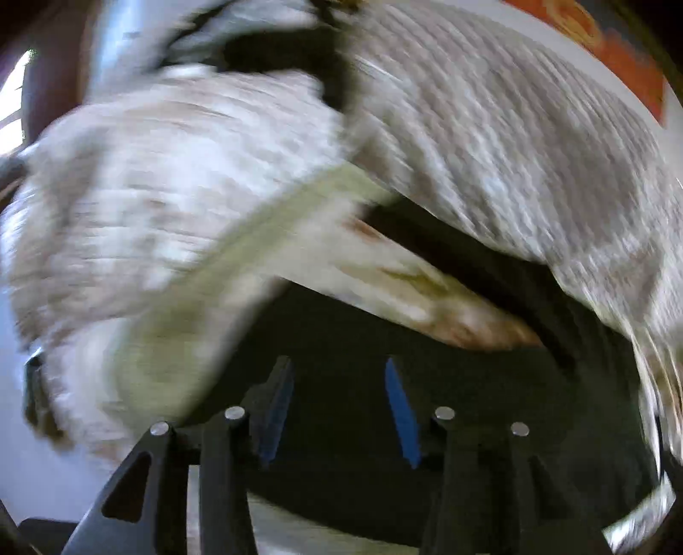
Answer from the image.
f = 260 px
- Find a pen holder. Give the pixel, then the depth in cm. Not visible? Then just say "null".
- null
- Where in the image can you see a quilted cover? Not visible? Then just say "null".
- 512,141
